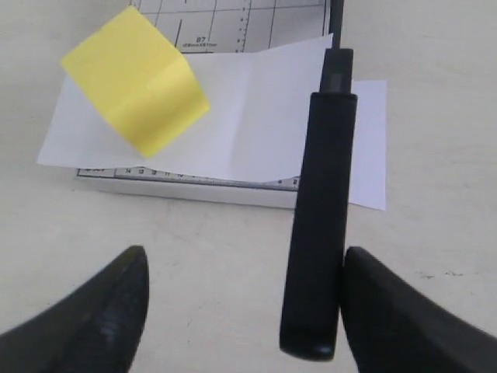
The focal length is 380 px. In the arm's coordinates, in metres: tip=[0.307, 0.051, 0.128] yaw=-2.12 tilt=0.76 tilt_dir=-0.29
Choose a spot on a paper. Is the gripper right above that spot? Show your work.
Paper: at (137, 79)
Going straight down, the gripper lands at: (294, 302)
Error right in the image ≈ -0.078 m
Error up in the image ≈ 0.120 m
Image right, in the arm's axes = (cos(yaw), sin(yaw)) = (cos(-2.12), sin(-2.12)) = (-0.522, -0.853)
Image up, in the arm's axes = (-sin(yaw), cos(yaw)) = (0.853, -0.522)
Move = error right * image right + error up * image up = -0.078 * (-0.522, -0.853) + 0.120 * (0.853, -0.522) = (0.143, 0.004) m
Goal = tip + move = (0.307, 0.051) + (0.143, 0.004) = (0.450, 0.055) m
Length of the move = sqrt(0.143^2 + 0.004^2) = 0.143 m
Lined up (within 0.02 m)? 0.143 >= 0.02, so no
